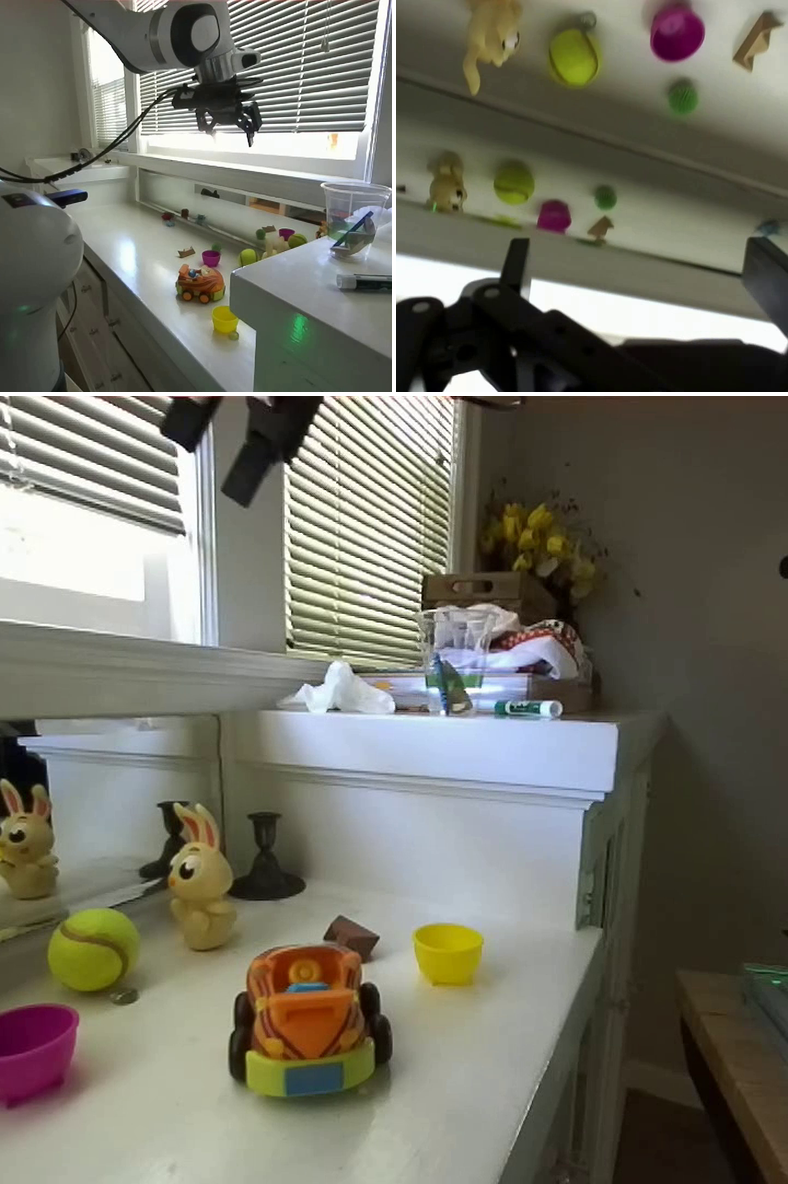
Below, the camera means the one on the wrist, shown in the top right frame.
Please give distance of the tennis ball at (574, 58) from the magenta bowl at (677, 35). Report lengths in centimeters.

~11.9 cm

Now determine: the cream toy bunny at (494, 32) or the magenta bowl at (677, 35), which is farther from the camera?

The magenta bowl

What is the distance between the camera and the spot at (450, 121) in centimeters?

~55.0 cm

How far does the spot at (604, 331) lie from the point of view of this shot in centimeters?

~45.1 cm

